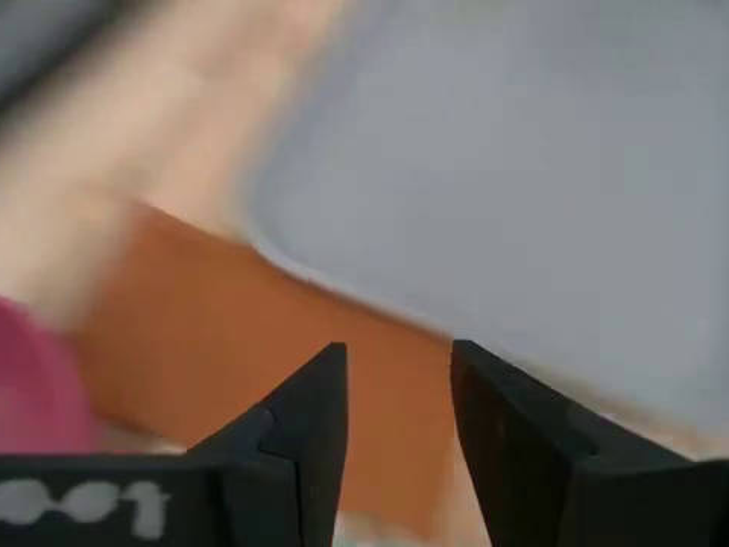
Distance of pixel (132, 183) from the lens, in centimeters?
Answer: 32.4
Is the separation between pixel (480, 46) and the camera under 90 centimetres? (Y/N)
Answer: Y
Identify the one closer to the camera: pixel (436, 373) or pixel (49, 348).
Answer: pixel (49, 348)
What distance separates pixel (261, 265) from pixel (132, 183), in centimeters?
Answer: 10.7
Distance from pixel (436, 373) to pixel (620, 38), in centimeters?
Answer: 34.1
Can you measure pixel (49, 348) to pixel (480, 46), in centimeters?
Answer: 37.0
